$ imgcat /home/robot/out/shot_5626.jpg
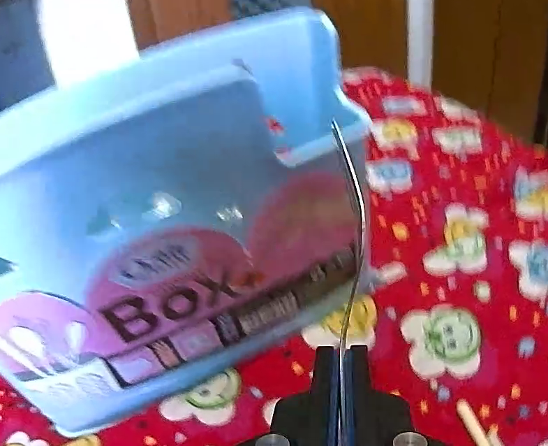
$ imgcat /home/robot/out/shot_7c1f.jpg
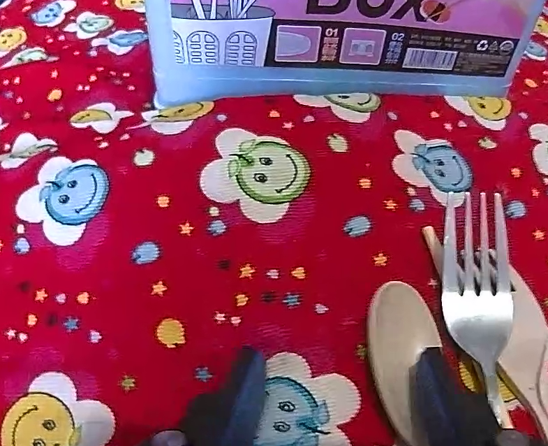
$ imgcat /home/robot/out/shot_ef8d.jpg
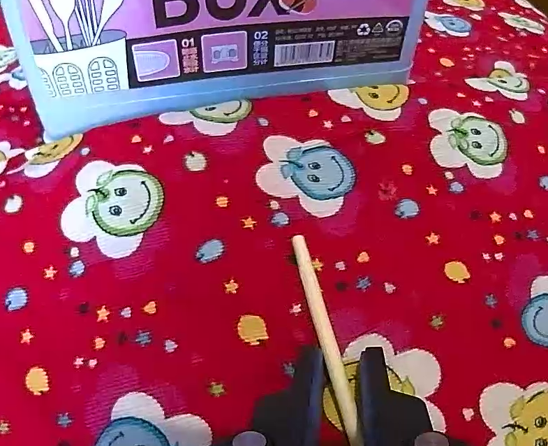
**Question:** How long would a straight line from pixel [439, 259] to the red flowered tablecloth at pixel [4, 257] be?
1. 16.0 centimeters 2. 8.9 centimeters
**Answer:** 1

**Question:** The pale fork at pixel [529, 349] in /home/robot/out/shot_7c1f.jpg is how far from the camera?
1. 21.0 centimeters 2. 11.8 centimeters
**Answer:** 2

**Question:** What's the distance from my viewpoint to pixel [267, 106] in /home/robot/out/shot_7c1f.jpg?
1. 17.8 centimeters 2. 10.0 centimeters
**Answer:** 1

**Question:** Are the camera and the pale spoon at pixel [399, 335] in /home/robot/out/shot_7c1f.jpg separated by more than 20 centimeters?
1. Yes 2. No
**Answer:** 2

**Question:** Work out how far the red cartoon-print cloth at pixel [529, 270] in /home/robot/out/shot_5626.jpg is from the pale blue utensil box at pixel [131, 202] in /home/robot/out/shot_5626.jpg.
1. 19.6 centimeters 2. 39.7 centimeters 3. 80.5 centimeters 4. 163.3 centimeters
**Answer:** 1

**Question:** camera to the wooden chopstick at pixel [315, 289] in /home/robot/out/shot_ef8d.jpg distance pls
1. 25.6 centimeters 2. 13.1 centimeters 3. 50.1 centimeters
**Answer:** 2

